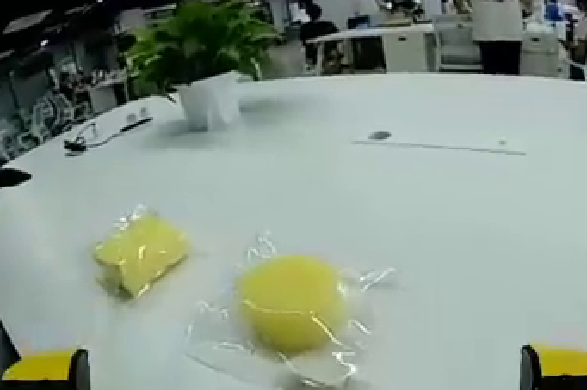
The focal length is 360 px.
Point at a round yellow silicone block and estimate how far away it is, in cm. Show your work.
Pixel: (293, 303)
Edges: (245, 317), (340, 290)
Span in the image = √((340 - 245)² + (317 - 290)²) = 99 px
Real span ≈ 7.4 cm
Distance = focal length × real span / span in the image = 360 × 7.4 / 99 = 26.9 cm
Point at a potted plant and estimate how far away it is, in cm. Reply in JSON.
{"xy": [193, 54], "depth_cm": 73.0}
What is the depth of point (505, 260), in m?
0.295
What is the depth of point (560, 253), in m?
0.282
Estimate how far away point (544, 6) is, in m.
3.552
